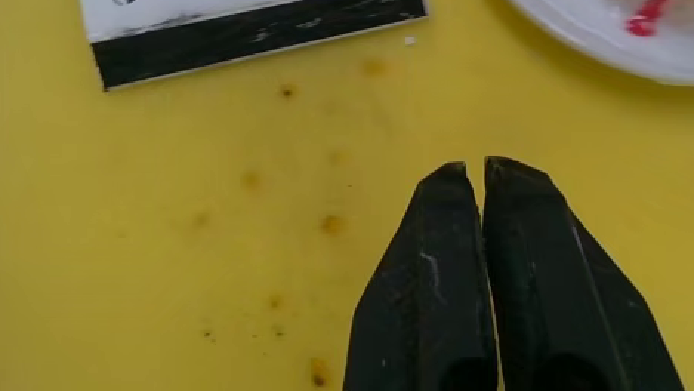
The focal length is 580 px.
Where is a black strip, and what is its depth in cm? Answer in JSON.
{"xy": [184, 46], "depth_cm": 14.3}
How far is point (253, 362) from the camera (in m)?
0.12
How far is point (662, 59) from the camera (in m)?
0.15
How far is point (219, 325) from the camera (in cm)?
11.9
